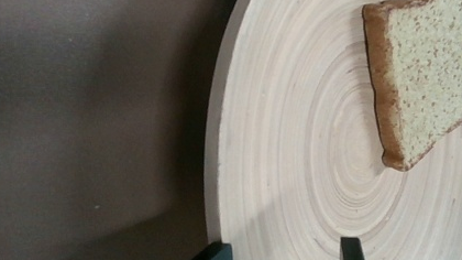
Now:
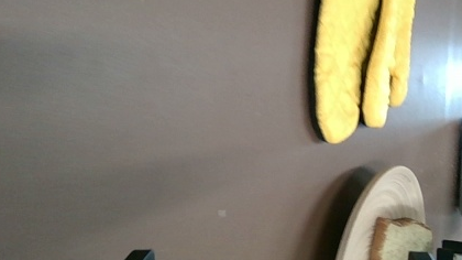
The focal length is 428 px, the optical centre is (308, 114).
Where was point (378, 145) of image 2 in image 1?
out of view
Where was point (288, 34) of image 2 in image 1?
out of view
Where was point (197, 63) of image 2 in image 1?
out of view
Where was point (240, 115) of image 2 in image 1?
out of view
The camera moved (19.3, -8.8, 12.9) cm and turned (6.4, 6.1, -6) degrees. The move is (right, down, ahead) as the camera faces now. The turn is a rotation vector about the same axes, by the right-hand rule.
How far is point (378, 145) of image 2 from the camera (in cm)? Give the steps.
In image 1: out of view, so can't triangulate
Estimated depth ~ 61.7 cm
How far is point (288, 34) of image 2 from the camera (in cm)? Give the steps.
In image 1: out of view, so can't triangulate
Estimated depth ~ 41.6 cm
